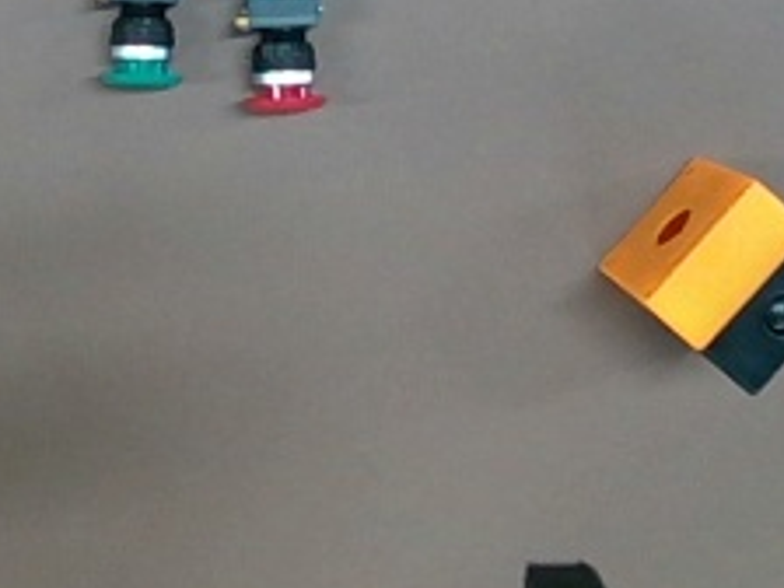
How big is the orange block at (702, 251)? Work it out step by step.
Real size ≈ 7.1 cm
Opposite edges: (650, 310), (763, 185)
Apparent size = √((763 - 650)² + (310 - 185)²) = 169 px
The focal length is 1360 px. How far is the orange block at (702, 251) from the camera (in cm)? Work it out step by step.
Distance = focal length · real size / apparent size = 1360 · 7.1 / 169 = 57.1 cm
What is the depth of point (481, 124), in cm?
64.7
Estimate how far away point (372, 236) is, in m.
0.652
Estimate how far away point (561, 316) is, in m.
0.657
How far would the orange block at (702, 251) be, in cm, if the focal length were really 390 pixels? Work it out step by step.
Distance = focal length · real size / apparent size = 390 · 7.1 / 169 = 16.4 cm
